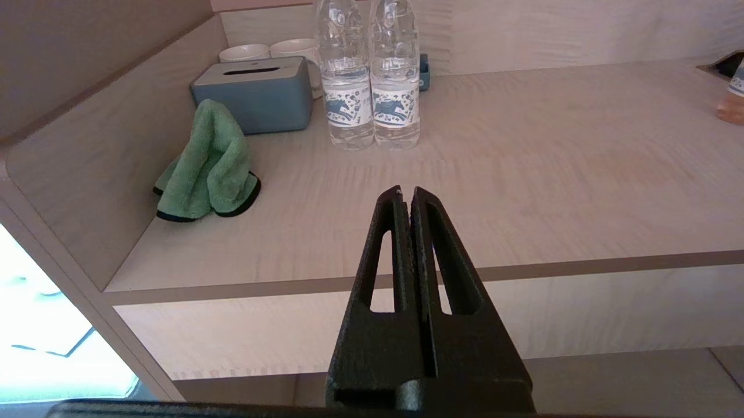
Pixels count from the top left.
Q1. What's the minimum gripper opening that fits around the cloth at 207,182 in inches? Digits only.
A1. 3.7

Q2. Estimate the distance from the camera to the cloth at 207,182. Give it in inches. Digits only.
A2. 17.1

